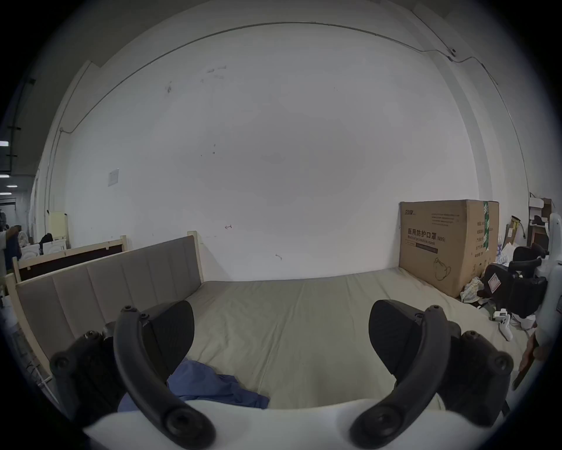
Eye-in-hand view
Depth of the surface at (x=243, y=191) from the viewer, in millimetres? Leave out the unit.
1063

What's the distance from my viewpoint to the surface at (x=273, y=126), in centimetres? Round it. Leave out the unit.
101

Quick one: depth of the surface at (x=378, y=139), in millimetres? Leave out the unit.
977

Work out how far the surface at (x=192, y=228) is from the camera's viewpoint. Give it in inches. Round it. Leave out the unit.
43

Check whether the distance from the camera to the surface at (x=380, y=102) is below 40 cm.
no

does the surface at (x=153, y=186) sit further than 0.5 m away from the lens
yes

